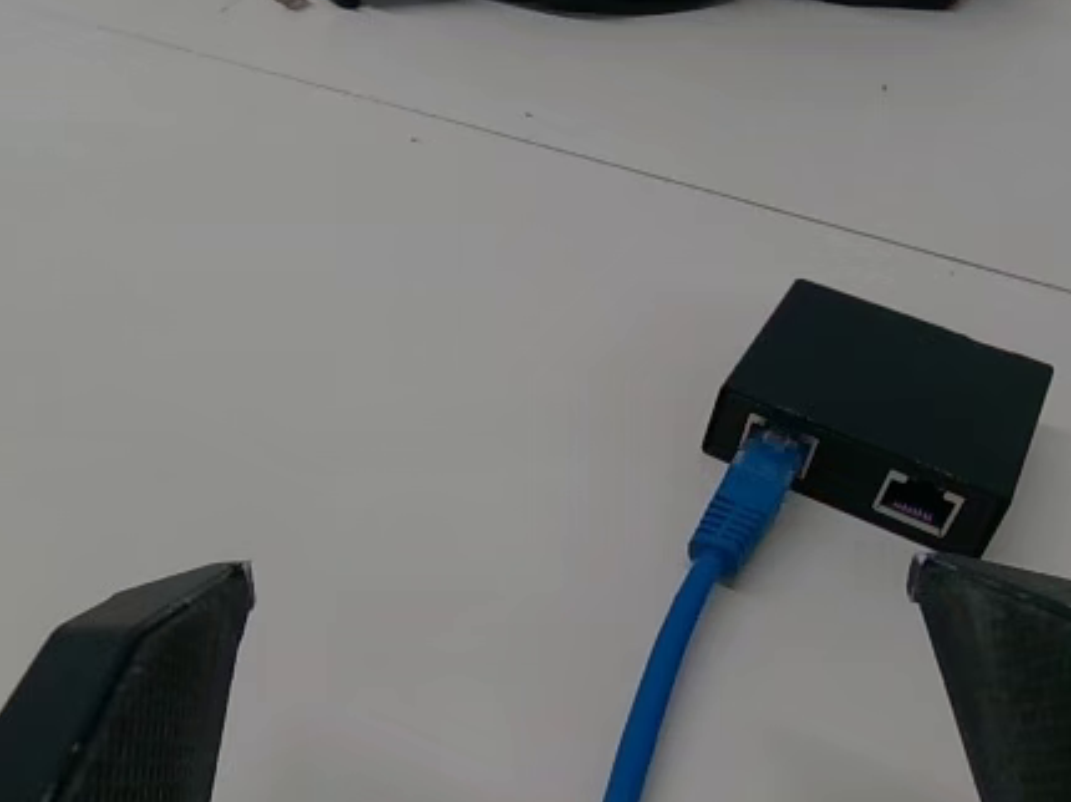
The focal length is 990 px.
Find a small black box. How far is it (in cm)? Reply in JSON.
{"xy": [912, 414], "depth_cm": 17.9}
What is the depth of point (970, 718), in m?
0.093
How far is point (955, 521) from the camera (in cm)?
17.3
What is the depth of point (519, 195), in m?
0.264
